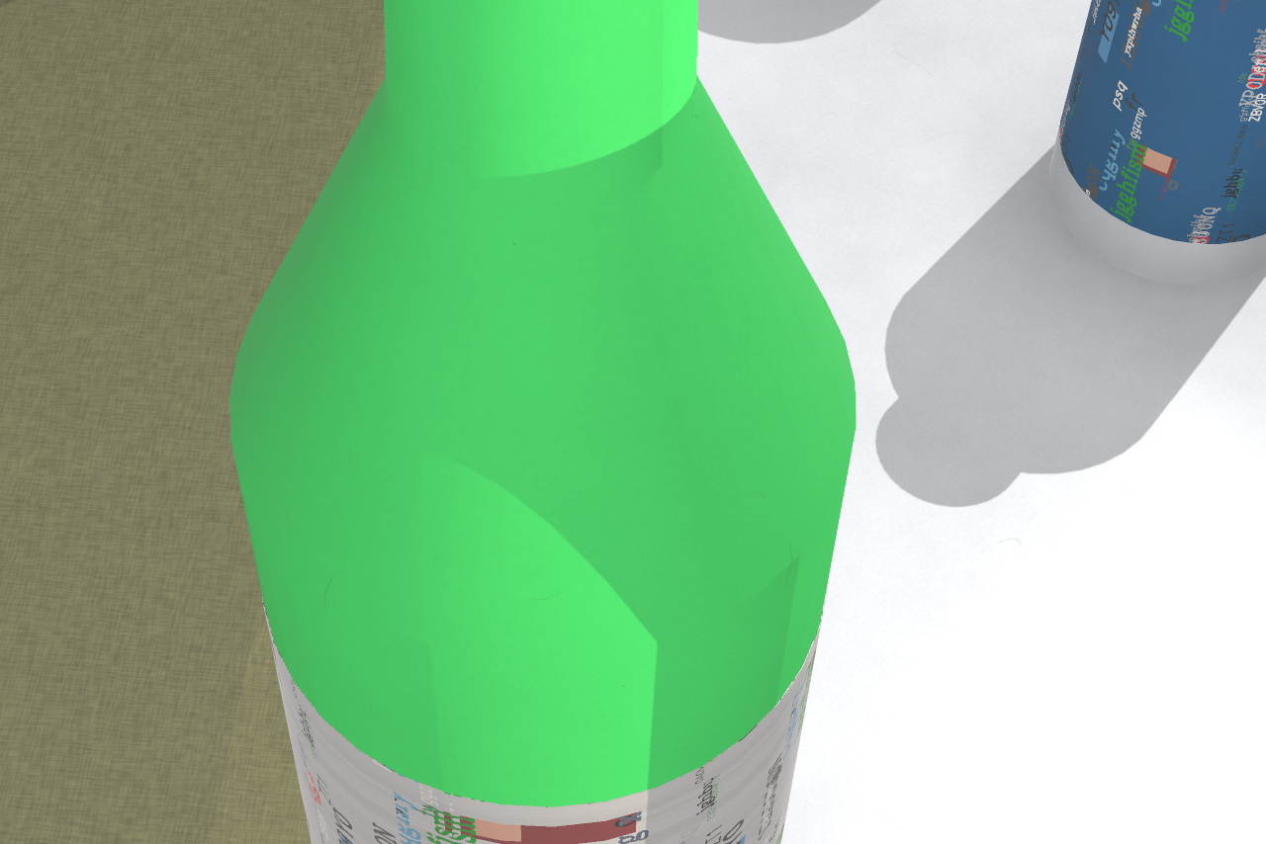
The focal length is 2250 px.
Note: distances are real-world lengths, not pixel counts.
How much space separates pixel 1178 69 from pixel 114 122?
140.6cm

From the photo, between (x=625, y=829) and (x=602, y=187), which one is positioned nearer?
(x=602, y=187)

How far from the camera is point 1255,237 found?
0.519 m

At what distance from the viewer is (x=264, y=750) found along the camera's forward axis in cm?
144.9

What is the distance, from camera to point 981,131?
557mm

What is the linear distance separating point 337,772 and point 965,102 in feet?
1.049

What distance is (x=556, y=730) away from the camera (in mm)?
264

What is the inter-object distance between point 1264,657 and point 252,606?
1116mm

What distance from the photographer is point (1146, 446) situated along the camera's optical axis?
1.645 ft

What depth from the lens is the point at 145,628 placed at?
4.925 feet

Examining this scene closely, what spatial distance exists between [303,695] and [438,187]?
89 millimetres

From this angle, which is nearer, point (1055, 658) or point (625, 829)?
point (625, 829)

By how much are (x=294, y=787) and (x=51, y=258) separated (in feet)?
1.607

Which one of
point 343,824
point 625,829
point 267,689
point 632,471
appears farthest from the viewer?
point 267,689

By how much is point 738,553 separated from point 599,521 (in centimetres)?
1.9

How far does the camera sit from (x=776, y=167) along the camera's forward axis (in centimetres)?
54.8

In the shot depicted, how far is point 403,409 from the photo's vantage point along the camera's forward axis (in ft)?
0.783

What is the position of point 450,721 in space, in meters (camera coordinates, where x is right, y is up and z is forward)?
(-0.022, -0.035, 0.265)

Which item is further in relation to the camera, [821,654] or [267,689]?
[267,689]

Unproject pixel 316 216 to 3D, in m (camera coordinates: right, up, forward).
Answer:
(-0.035, 0.023, 0.250)

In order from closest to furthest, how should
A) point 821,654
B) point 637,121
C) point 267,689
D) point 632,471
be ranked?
point 637,121, point 632,471, point 821,654, point 267,689

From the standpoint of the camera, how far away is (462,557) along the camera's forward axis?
0.245m

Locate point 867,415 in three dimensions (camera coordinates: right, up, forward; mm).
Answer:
(53, 1, 504)
